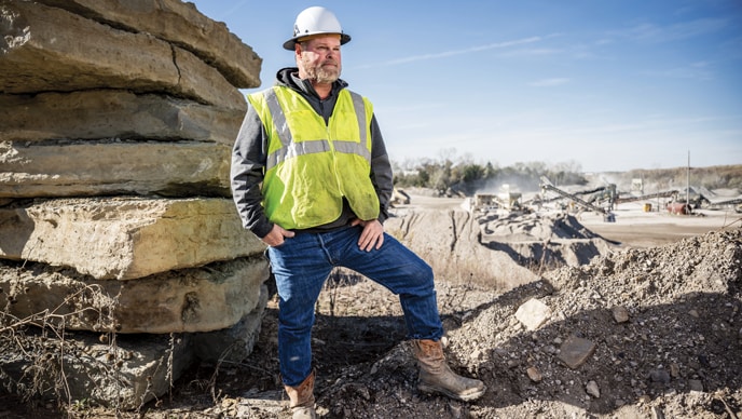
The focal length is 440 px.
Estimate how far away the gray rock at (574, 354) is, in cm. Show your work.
Opposite edges: (589, 340), (566, 366)
True size ≈ 24.0 cm
Apparent size = √((589 − 566)² + (366 − 340)²) = 35 px
Distance = focal length × true size ÷ apparent size = 440 × 24.0 ÷ 35 = 301.7 cm
